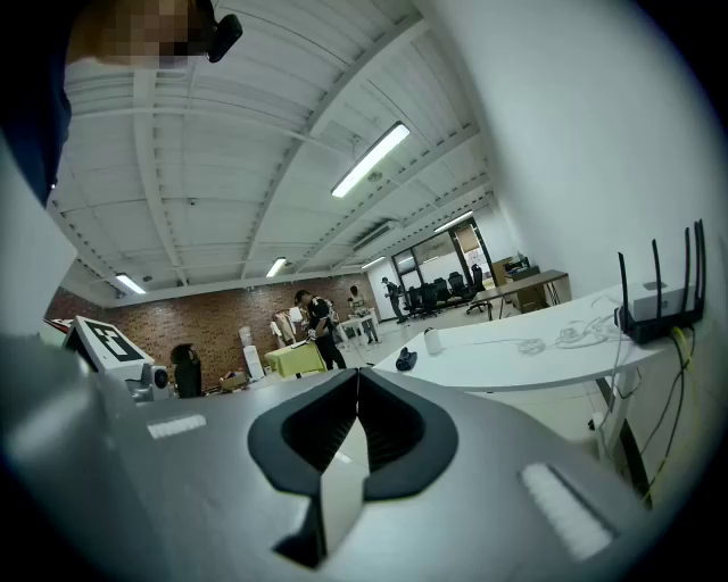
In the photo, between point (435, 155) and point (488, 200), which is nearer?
point (435, 155)

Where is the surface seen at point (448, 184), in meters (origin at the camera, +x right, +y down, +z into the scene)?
(1.881, -2.141, 3.145)

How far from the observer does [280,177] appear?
5.587 feet

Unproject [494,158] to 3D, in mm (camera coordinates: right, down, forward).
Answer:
(1968, -1863, 1809)

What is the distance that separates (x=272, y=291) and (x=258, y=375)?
7.539ft

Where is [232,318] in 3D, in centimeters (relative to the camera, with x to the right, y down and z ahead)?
(-325.0, 87.2, 373.3)

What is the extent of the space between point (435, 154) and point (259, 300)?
5.069 m

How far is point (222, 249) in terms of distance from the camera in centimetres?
278.4

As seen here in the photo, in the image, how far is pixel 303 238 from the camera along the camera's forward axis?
3.673m

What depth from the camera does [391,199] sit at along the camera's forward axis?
10.608 feet

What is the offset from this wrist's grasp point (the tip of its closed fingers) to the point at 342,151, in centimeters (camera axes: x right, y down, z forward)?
(-18.8, -150.8, 149.6)

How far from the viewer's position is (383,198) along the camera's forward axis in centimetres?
276.6

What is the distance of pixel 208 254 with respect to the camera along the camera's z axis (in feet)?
8.837

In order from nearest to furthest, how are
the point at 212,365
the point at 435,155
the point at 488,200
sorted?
the point at 435,155 < the point at 212,365 < the point at 488,200

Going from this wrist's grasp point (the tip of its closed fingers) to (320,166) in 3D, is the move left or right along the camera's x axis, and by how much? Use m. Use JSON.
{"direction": "left", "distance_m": 0.508}

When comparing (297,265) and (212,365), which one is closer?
(212,365)

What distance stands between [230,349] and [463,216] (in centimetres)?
687.2

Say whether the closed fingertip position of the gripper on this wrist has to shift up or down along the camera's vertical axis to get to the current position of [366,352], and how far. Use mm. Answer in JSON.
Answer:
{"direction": "down", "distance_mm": 1428}

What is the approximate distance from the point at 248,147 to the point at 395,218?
3.541 meters

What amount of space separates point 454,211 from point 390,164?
3.377 m

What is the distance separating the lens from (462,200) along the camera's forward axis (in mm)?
4027

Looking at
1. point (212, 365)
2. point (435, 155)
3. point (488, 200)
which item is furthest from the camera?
point (488, 200)

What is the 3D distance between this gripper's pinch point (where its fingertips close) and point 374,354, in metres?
3.525

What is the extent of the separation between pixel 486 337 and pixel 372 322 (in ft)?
11.753

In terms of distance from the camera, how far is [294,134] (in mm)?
1173

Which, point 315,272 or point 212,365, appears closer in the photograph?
point 212,365

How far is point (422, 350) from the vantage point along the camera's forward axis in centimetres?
79.2
